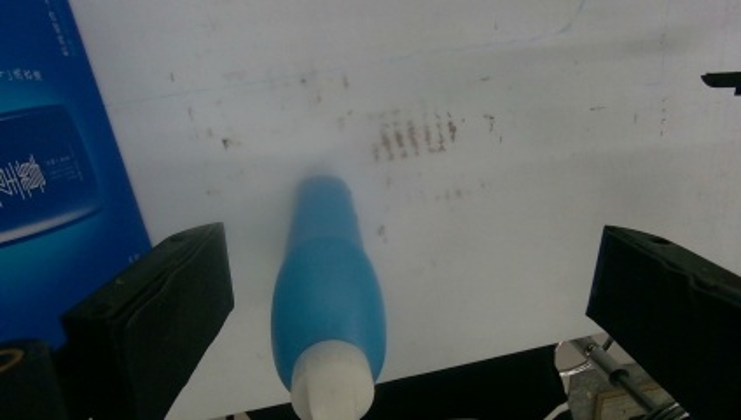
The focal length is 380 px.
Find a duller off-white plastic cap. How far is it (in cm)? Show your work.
Location: (332, 389)
Edge pixels: (292, 379), (371, 379)
Span in pixels = 371 - 292 = 79 px
Real span ≈ 3.1 cm
Depth = focal length · real span / span in pixels = 380 · 3.1 / 79 = 14.9 cm
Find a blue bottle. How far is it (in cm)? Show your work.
Location: (327, 301)
Edge pixels: (274, 301), (380, 295)
Span in pixels = √((380 - 274)² + (301 - 295)²) = 106 px
Real span ≈ 4.9 cm
Depth = focal length · real span / span in pixels = 380 · 4.9 / 106 = 17.6 cm
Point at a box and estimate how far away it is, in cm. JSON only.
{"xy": [72, 233], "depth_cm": 21.7}
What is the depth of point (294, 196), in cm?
31.3
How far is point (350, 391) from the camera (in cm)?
14.4
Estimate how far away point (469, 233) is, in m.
0.346
